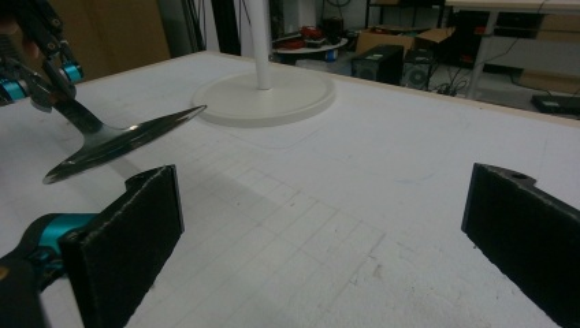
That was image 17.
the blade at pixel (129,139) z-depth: 196 mm.
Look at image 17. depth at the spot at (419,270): 179 mm.
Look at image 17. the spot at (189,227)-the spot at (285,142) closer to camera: The spot at (189,227).
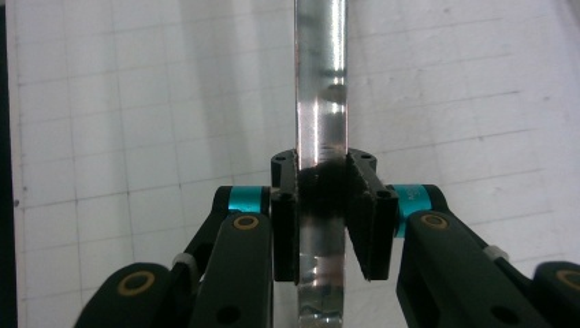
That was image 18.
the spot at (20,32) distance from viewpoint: 144 mm.
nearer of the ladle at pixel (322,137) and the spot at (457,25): The ladle at pixel (322,137).
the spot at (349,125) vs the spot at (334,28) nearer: The spot at (334,28).
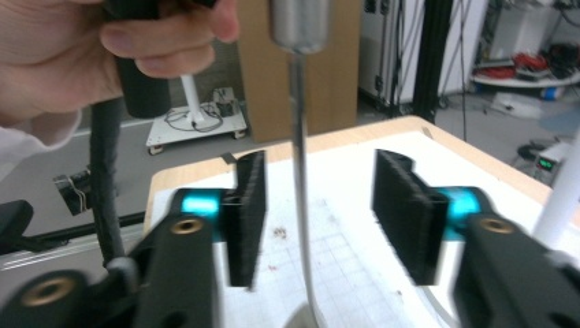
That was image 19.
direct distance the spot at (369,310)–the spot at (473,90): 2988 mm.
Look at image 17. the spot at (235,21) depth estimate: 1503 mm.
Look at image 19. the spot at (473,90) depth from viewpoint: 2676 mm.
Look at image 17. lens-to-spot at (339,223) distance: 215 mm.
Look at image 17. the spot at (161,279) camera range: 184 mm.
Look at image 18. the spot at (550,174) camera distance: 138 mm.
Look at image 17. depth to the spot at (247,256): 195 mm.
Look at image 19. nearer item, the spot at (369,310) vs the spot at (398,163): The spot at (398,163).
